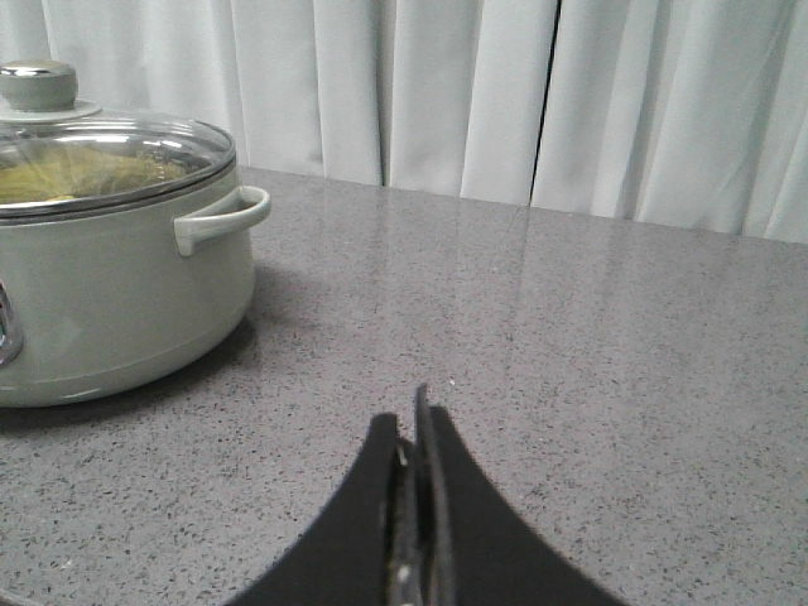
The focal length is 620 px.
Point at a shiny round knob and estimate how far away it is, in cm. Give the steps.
Pixel: (38, 85)
Opposite edges: (38, 59), (38, 111)
Size in the image = 111 - 59 = 52 px
Physical size ~ 3.4 cm
Depth = focal length * physical size / size in the image = 620 * 3.4 / 52 = 40.5 cm
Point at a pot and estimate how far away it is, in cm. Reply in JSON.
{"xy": [128, 213], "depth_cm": 35.5}
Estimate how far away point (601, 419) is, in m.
0.411
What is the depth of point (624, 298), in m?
0.569
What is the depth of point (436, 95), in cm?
77.5
